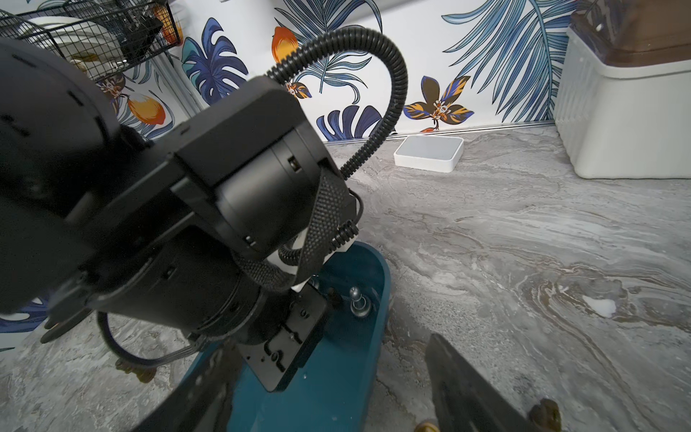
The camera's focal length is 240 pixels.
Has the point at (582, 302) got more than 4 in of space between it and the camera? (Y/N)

Y

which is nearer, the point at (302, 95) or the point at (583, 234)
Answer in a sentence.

When the point at (302, 95) and the point at (583, 234) are compared by distance to the camera, the closer is the point at (583, 234).

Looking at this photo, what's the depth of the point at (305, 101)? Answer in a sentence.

The estimated depth of the point at (305, 101) from the camera is 24.5 in.

